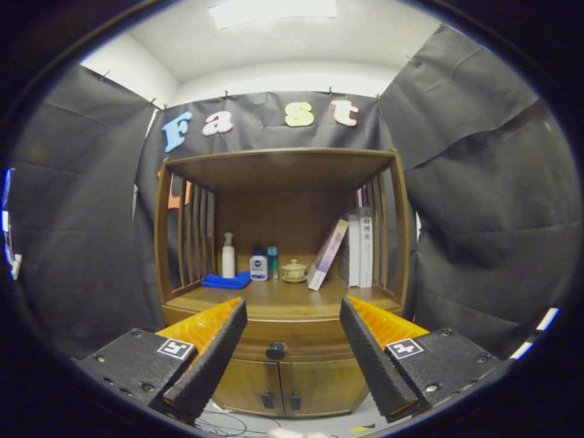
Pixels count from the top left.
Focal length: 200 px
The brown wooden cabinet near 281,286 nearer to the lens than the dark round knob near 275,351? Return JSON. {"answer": false}
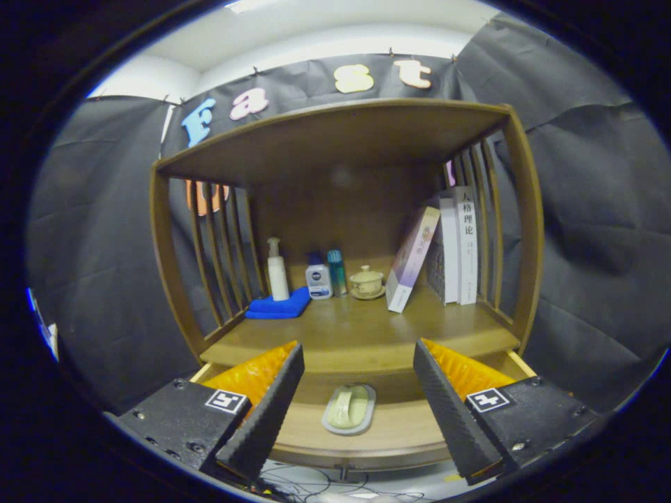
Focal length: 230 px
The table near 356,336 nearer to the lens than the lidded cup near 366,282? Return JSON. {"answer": true}
